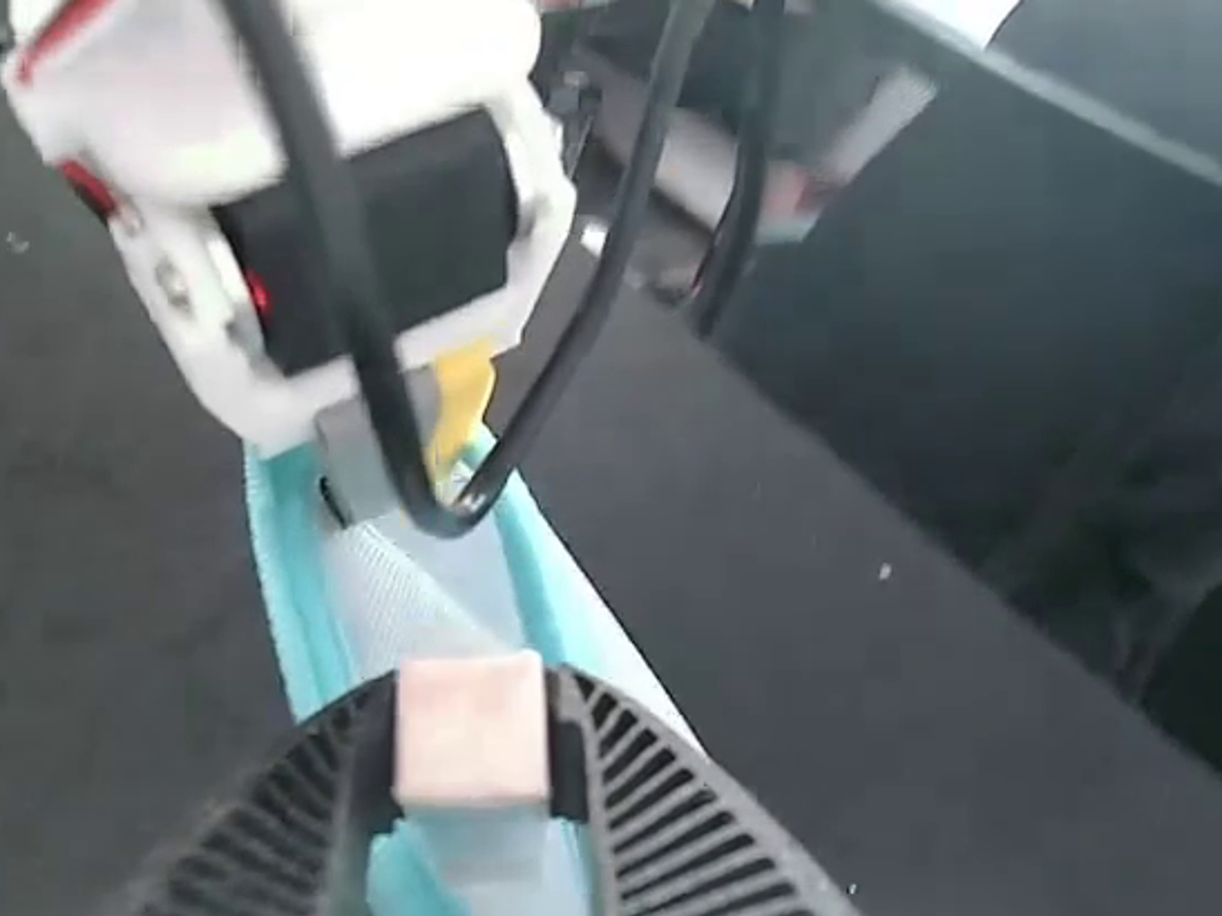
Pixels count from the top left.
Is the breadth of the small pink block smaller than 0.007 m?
no
